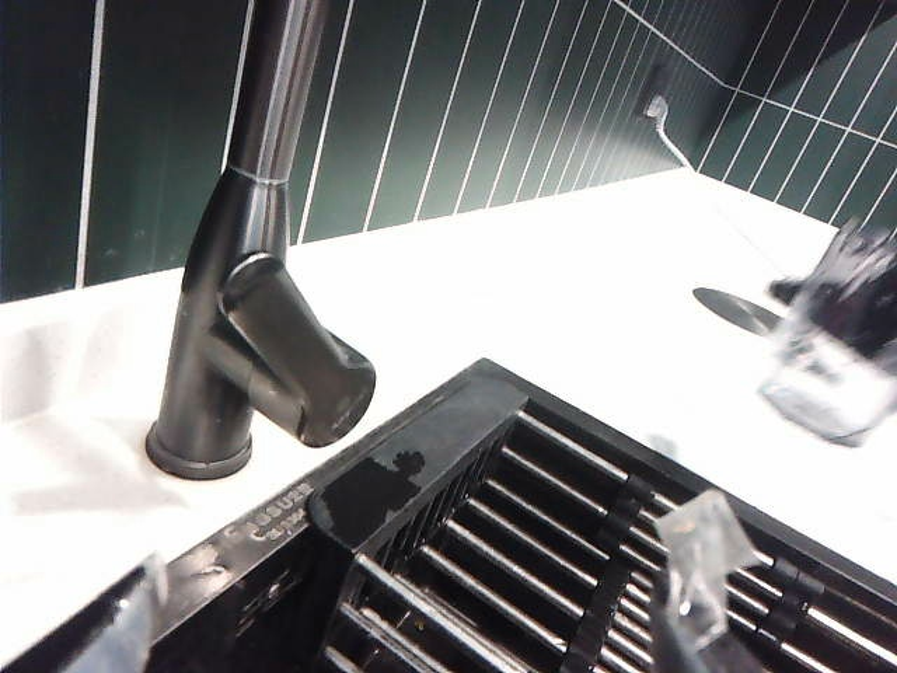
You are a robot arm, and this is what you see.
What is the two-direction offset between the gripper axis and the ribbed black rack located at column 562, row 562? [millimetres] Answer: right 74 millimetres, down 255 millimetres
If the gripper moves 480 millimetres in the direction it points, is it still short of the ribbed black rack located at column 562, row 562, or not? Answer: no
